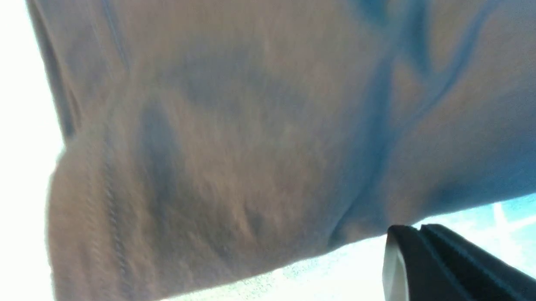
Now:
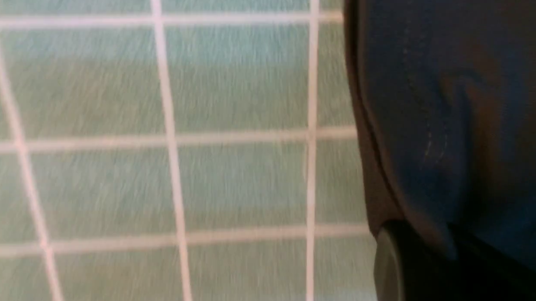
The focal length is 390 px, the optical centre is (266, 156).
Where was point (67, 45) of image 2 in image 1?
out of view
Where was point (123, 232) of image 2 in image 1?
out of view
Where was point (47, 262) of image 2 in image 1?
out of view
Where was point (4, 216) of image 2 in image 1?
out of view
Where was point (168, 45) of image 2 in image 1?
out of view
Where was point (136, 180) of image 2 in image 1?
out of view
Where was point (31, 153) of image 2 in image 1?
out of view
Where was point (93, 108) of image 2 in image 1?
out of view
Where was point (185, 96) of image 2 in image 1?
out of view
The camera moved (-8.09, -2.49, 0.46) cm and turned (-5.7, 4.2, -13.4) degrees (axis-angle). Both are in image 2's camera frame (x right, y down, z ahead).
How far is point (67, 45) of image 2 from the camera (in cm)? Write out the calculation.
In image 1: out of view, so can't triangulate
Estimated depth ≈ 11.8 cm
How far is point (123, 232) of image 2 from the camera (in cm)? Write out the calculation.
In image 1: out of view, so can't triangulate
Estimated depth ≈ 13.8 cm
